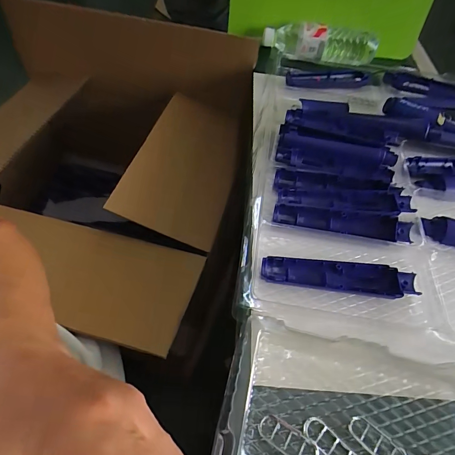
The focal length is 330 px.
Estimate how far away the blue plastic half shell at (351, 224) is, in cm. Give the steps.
Opposite edges: (273, 214), (410, 231)
Actual size: about 17.3 cm
Size in the image = sqrt((410 - 273)^2 + (231 - 214)^2) = 138 px
Depth = focal length * actual size / size in the image = 330 * 17.3 / 138 = 41.4 cm
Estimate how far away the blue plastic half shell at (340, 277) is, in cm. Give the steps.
Opposite edges: (261, 266), (414, 284)
Actual size: about 17.2 cm
Size in the image = sqrt((414 - 261)^2 + (284 - 266)^2) = 154 px
Depth = focal length * actual size / size in the image = 330 * 17.2 / 154 = 36.9 cm
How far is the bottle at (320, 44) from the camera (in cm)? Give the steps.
Opposite edges: (263, 36), (377, 50)
Actual size: about 24.0 cm
Size in the image = sqrt((377 - 263)^2 + (50 - 36)^2) = 115 px
Depth = focal length * actual size / size in the image = 330 * 24.0 / 115 = 68.9 cm
